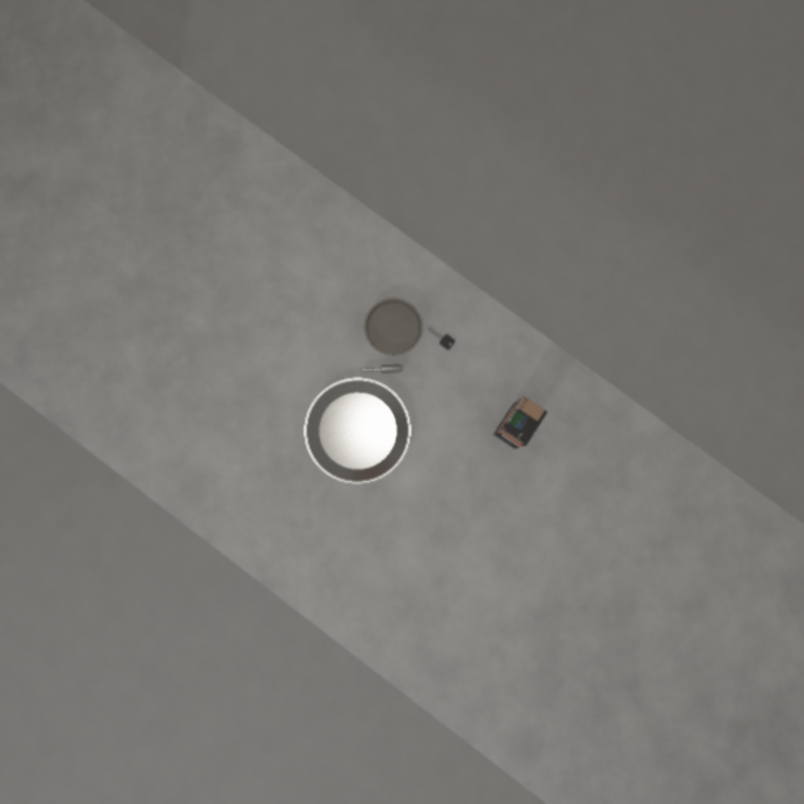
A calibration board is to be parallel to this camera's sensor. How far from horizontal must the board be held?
about 7°
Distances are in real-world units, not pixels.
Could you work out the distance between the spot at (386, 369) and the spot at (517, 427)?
about 8.5 inches
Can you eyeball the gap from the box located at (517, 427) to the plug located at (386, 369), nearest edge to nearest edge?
about 6.5 inches
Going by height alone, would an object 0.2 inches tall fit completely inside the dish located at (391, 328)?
yep
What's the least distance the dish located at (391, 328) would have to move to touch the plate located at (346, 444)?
about 1.7 inches
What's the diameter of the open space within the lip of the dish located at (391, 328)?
about 3.3 inches
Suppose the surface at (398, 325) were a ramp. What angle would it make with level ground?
about 0°
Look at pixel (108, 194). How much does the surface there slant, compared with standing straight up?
about 90°
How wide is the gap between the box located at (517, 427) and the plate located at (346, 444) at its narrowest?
about 4.9 inches
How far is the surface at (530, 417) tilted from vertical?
about 90°
